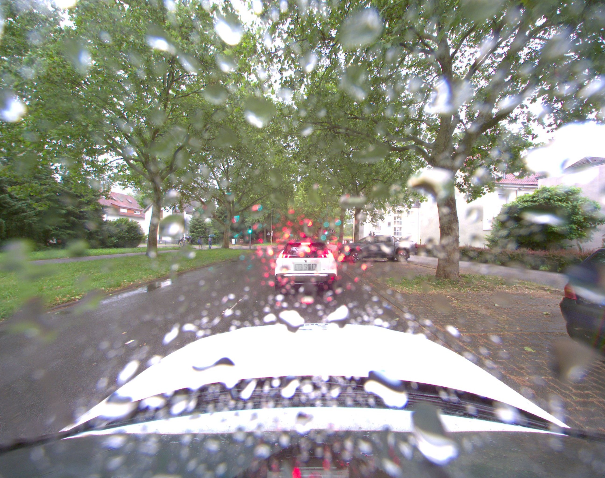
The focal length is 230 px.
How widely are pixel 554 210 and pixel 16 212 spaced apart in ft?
124

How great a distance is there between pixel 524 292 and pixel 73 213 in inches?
1389

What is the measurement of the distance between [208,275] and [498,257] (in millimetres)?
15337

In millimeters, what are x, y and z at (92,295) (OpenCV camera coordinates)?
(-5651, 1504, 5975)

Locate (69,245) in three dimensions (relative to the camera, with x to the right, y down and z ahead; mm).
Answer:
(-24002, 741, 22935)

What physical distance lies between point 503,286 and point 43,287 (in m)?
12.9

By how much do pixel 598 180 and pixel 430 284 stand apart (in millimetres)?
16482

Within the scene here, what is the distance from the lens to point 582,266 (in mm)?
3031

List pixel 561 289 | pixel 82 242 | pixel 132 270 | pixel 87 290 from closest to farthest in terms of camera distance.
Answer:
pixel 561 289, pixel 87 290, pixel 132 270, pixel 82 242

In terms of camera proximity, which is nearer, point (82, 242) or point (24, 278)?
point (24, 278)

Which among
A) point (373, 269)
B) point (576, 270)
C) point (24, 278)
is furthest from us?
point (373, 269)

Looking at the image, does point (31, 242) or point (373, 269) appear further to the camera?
point (31, 242)

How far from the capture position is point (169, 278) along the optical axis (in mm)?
9077

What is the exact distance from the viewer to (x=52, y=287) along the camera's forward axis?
6115mm

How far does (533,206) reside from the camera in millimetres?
12519

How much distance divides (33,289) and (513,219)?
21.5 meters

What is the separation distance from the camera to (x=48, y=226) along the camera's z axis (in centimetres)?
2083

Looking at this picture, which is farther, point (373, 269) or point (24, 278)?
point (373, 269)

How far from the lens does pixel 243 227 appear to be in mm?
67446

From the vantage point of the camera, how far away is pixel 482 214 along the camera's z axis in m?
21.9

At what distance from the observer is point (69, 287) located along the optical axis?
6132 mm

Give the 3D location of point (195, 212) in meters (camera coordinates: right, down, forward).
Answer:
(-24.32, -5.53, 49.67)

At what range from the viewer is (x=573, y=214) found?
1167cm
